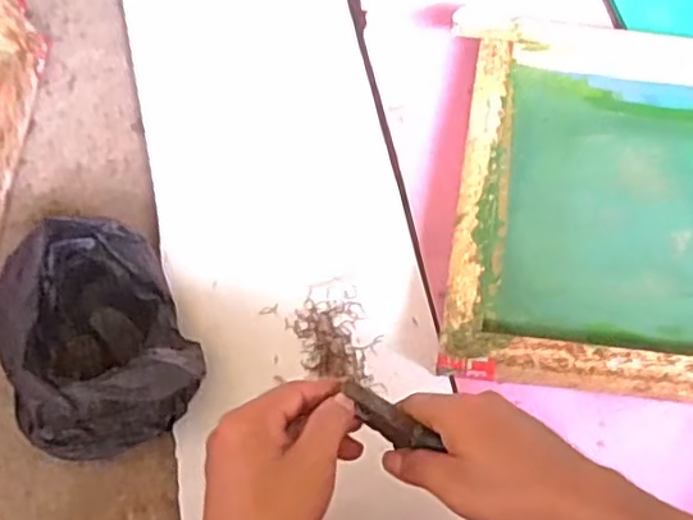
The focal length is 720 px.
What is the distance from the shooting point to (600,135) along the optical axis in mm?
683

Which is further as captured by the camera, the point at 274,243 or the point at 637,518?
the point at 274,243

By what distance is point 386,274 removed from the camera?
2.221ft

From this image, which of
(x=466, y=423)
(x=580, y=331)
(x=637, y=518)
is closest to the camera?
(x=637, y=518)

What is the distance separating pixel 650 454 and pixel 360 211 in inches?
13.65

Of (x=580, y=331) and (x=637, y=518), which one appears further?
(x=580, y=331)

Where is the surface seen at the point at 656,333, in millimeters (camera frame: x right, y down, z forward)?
(282, 67, 614)

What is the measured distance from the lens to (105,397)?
1.900 ft

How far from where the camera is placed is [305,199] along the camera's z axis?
0.73 metres

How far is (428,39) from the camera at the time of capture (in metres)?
0.75

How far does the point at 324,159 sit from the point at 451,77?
0.15 metres

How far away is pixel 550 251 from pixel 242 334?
11.45 inches

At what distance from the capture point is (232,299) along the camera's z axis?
687 mm

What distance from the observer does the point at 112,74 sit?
800mm

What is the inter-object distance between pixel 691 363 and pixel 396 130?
1.180 ft

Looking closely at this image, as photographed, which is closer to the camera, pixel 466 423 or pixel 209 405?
pixel 466 423

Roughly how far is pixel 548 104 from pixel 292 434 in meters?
0.44

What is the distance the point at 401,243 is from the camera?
0.69 metres

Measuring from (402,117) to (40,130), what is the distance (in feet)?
1.19

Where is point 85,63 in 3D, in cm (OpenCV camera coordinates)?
(-26.3, -20.5, 80.9)

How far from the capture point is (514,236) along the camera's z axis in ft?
2.17

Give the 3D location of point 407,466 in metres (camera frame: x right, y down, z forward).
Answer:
(0.042, 0.134, 0.467)

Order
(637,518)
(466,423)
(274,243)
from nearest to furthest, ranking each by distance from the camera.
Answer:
(637,518)
(466,423)
(274,243)
